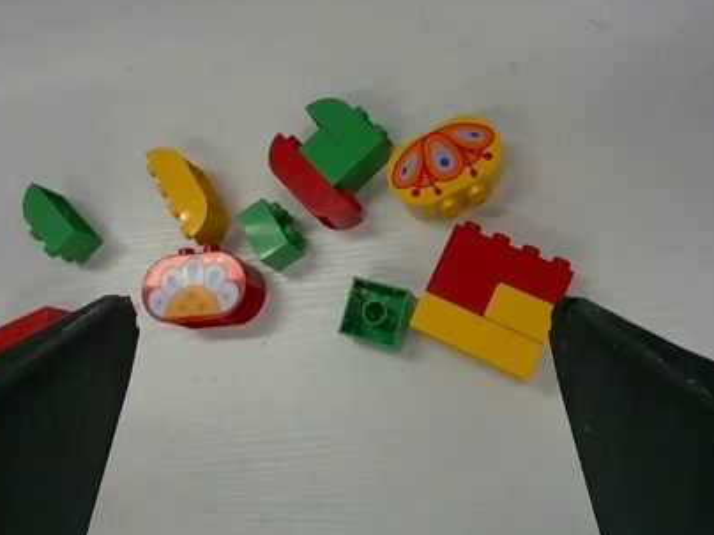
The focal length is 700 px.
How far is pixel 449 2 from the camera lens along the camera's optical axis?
41.6 cm

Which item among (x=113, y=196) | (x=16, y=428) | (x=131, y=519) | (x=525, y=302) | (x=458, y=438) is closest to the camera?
(x=16, y=428)

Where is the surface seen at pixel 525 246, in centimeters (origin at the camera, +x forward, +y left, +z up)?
(35.0, -8.4, 1.1)

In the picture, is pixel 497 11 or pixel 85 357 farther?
pixel 497 11

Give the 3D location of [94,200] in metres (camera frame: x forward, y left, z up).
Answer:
(0.443, 0.170, 0.043)

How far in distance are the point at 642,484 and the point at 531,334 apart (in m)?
0.236

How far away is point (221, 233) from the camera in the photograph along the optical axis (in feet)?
1.352

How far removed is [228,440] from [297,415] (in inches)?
1.66

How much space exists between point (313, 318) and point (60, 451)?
0.282m

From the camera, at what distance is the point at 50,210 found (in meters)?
0.413

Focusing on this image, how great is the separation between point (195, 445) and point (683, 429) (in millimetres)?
342

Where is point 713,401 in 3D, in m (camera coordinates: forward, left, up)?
(0.088, -0.044, -0.017)

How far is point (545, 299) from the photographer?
341mm

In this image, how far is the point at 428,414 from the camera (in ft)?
1.223

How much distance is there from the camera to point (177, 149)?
43.7cm

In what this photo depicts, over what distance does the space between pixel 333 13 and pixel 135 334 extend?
0.329 metres

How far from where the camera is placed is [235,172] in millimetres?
425

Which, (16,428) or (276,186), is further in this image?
(276,186)

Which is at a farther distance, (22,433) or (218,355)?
(218,355)

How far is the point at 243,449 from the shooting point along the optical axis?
391 mm

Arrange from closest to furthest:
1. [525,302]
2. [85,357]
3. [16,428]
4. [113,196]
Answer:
[16,428] < [85,357] < [525,302] < [113,196]

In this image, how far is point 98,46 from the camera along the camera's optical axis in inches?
18.39

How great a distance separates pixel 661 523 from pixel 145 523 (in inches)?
13.87
